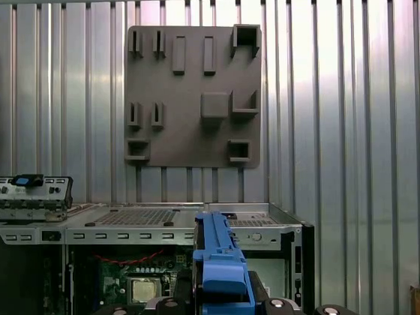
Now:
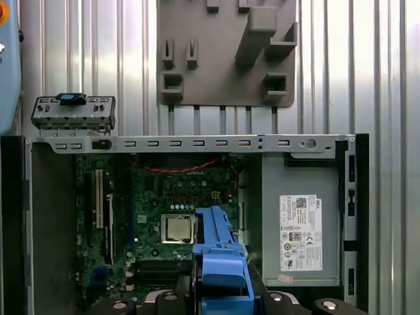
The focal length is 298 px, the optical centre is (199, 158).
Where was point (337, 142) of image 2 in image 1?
[282, 235]
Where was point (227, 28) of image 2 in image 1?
[193, 90]
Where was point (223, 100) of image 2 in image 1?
[189, 162]
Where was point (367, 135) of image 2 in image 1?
[312, 227]
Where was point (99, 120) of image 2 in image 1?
[55, 201]
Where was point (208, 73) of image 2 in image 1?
[174, 135]
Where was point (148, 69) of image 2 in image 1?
[116, 129]
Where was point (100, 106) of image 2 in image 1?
[56, 189]
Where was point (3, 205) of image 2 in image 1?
out of view
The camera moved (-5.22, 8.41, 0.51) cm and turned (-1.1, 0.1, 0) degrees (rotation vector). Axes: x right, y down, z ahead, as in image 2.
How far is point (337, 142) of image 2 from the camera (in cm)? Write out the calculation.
In image 1: (282, 235)
Lens distortion: small
Corrected for the turn = (282, 235) rotated by (1.1, -0.1, 0) degrees = (281, 229)
Shift in y = 229 - 142 = 87 px
Pixels from centre = 229 - 158 = 71 px
Depth = (focal length × move down - pixels from centre × move ahead) / shift = (298 × 8.41 - 71 × 0.51) / 87 = (2506.18 - 36.21) / 87 = 2469.97 / 87 = 28.4 cm
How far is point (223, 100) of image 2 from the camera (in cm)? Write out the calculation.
In image 1: (189, 162)
Lens distortion: small
Corrected for the turn = (189, 162) rotated by (1.1, -0.1, 0) degrees = (188, 156)
Shift in y = 156 - 100 = 56 px
Pixels from centre = 156 - 158 = -2 px
Depth = (focal length × move down - pixels from centre × move ahead) / shift = (298 × 8.41 - (-2) × 0.51) / 56 = (2506.18 - (-1.02)) / 56 = 2507.2 / 56 = 44.8 cm
